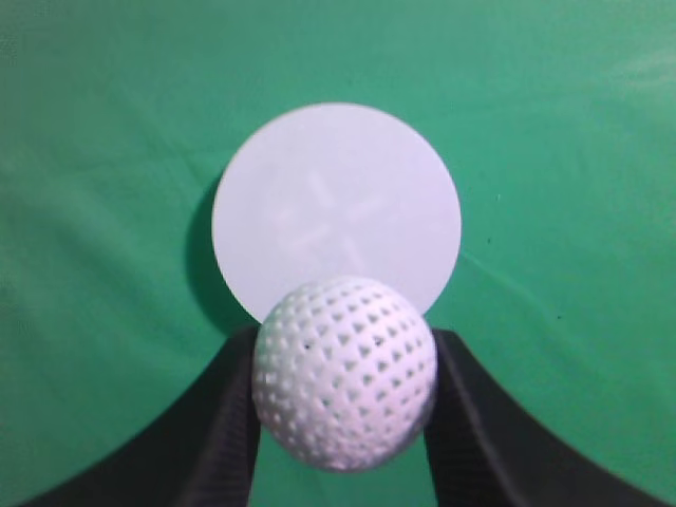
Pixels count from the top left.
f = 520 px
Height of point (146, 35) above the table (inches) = 0
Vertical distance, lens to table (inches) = 10
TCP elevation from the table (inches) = 5
